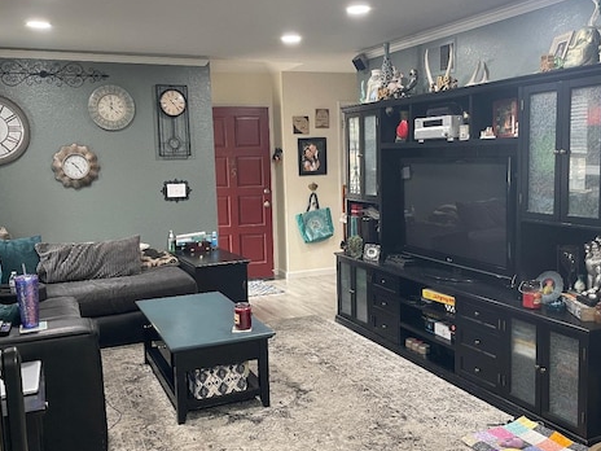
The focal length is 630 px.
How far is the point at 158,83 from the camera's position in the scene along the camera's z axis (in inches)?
241

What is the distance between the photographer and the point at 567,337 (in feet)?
10.3

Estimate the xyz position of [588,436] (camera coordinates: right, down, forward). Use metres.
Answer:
(1.43, 1.04, 3.05)

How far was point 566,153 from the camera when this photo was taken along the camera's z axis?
3.20 meters

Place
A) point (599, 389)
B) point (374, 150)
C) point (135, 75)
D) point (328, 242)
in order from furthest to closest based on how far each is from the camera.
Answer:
point (328, 242), point (135, 75), point (374, 150), point (599, 389)

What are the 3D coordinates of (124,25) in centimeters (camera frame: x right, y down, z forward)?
(-126, -143, 456)

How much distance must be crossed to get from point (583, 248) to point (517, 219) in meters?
0.40

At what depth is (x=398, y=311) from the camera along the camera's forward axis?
4.64m

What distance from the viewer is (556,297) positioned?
3.39 m

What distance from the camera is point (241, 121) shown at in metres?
7.49

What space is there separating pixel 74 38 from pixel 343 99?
3489 mm

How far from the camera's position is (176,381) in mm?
3500

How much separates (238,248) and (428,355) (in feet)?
12.3

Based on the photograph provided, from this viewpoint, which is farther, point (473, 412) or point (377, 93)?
point (377, 93)

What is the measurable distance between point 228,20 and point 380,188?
1.71 metres

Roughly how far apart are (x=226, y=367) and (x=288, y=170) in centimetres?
409

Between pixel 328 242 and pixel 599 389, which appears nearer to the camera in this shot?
pixel 599 389

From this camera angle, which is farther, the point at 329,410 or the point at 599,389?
the point at 329,410

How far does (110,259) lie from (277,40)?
2.34m

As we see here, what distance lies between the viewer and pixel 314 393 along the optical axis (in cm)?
395

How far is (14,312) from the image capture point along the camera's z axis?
10.8ft

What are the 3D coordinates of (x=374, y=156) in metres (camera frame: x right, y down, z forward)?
(0.60, -0.56, 5.07)

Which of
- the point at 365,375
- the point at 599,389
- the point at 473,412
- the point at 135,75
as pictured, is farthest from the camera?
the point at 135,75
